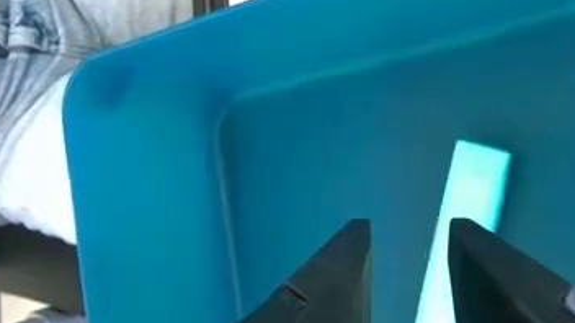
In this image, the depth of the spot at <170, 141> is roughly 220 millimeters.
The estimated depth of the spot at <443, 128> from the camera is 183 millimeters.
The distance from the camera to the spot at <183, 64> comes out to 189 millimeters.
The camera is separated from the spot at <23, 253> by 666 millimeters.
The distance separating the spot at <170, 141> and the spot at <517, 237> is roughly 136 millimeters.
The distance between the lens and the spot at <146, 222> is 206 millimeters.
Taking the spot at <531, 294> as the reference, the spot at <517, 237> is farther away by 100 millimeters.
